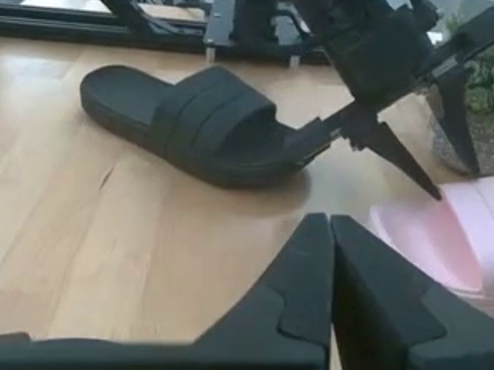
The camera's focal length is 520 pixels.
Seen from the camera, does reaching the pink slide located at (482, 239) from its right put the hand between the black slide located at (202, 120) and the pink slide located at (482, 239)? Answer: no
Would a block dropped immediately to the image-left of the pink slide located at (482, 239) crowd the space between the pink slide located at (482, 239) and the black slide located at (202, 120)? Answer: yes
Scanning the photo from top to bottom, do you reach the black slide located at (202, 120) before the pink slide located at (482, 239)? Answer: yes
